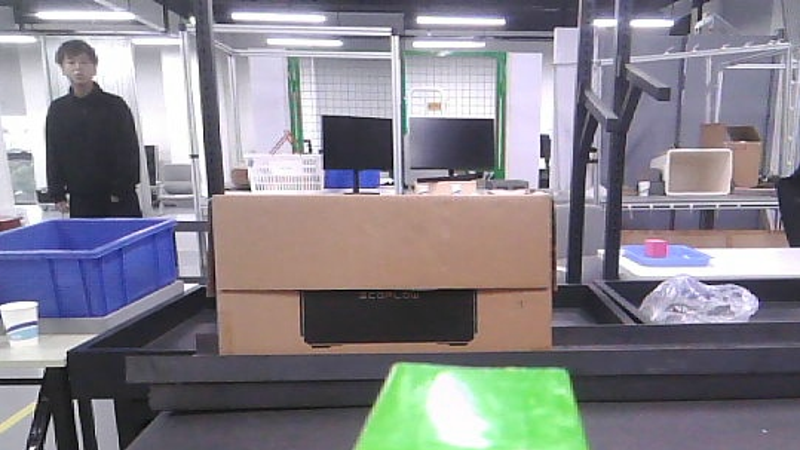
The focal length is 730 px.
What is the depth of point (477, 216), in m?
0.987
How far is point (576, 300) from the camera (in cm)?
183.1
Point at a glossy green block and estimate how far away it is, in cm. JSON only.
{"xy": [469, 437], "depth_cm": 9.7}
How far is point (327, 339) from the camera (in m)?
1.005
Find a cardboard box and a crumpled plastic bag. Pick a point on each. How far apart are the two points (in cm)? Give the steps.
Cardboard box: at (382, 271), depth ~ 99.1 cm
Crumpled plastic bag: at (695, 299), depth ~ 176.1 cm
Offset across the image ~ 67.3 cm
Depth offset = 176.1 - 99.1 = 77.0 cm
Distance = sqrt(offset across the image**2 + depth offset**2) = sqrt(67.3**2 + 77.0**2) = 102.3 cm
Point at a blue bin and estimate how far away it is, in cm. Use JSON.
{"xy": [88, 262], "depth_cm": 150.2}
